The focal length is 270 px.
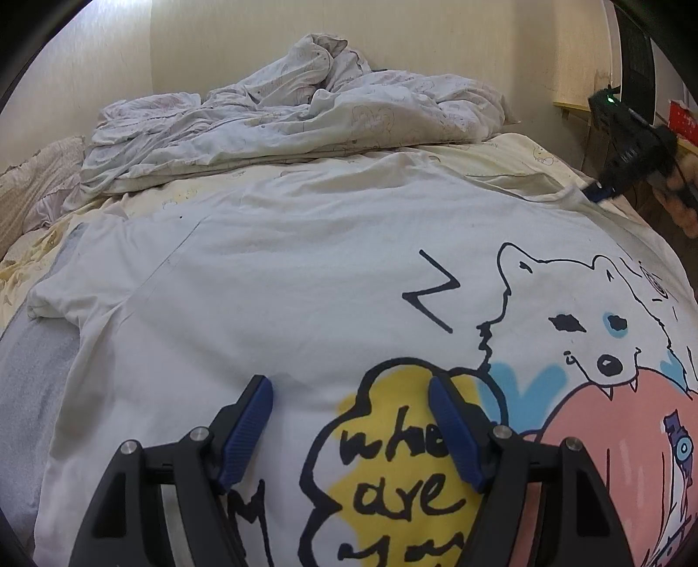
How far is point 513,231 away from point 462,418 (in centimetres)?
18.4

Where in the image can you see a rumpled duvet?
(284,114)

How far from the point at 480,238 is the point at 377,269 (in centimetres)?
9.2

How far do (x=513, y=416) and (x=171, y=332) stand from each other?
0.627 ft

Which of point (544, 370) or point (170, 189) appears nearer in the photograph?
point (544, 370)

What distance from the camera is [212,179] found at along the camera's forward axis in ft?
1.12

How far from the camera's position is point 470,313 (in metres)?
0.14

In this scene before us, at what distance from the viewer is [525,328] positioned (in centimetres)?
13.2

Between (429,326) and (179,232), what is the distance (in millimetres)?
233

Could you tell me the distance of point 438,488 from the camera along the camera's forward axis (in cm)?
8.3

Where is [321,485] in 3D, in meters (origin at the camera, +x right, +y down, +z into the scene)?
(-0.011, 0.073, 0.086)

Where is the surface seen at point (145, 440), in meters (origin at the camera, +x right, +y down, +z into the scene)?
(-0.100, 0.069, 0.089)

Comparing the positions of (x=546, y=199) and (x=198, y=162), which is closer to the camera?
(x=546, y=199)

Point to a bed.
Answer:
[523,152]

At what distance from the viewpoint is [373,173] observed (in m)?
0.26

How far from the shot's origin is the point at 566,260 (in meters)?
0.17

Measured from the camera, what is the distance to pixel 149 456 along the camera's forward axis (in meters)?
0.06

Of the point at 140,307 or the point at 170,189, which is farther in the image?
the point at 170,189

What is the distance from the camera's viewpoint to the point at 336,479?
8.8 cm
